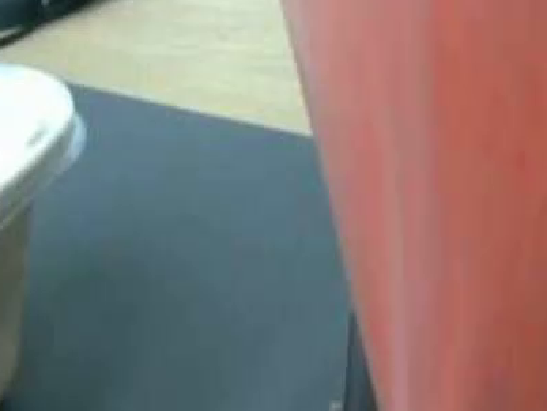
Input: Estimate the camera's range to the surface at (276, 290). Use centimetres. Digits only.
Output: 24.6
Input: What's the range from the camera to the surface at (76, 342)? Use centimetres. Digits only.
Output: 24.7
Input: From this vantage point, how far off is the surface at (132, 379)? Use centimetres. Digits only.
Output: 22.5
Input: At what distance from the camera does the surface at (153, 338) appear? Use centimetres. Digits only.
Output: 24.0
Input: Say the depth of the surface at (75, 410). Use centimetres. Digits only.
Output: 21.9
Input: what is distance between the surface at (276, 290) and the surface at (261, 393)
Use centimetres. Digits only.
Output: 4.6
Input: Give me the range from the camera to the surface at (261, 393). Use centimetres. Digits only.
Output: 20.6
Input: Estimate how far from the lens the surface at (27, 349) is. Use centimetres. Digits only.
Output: 24.9
